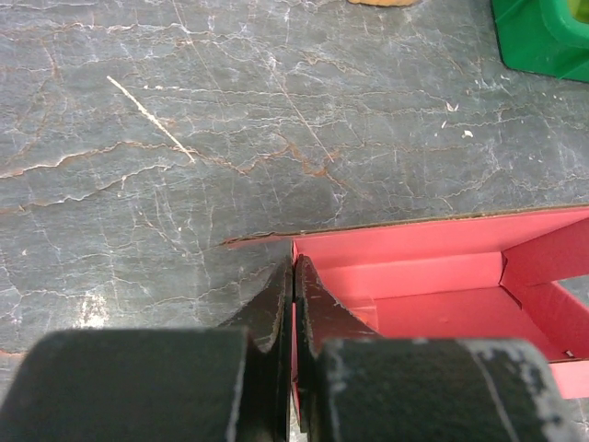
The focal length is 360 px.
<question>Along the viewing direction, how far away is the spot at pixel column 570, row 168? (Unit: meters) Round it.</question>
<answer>0.31 m.</answer>
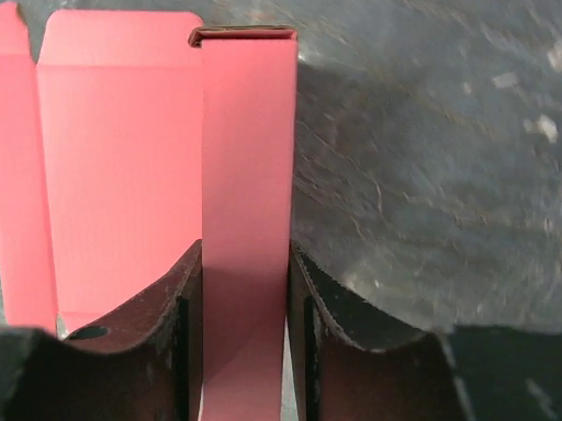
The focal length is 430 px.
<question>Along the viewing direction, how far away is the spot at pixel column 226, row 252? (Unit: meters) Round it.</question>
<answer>0.12 m.</answer>
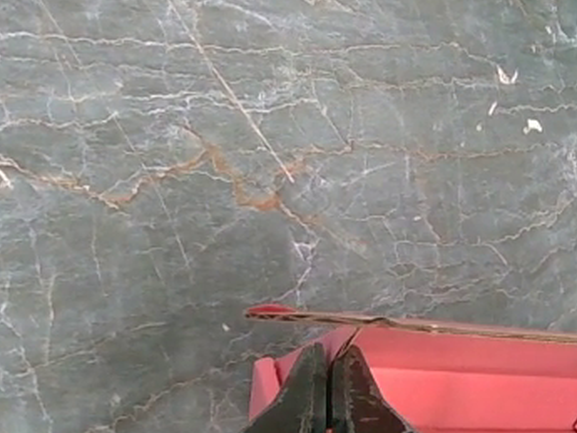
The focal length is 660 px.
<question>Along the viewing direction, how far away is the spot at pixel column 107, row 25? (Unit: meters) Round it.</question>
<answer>0.22 m.</answer>
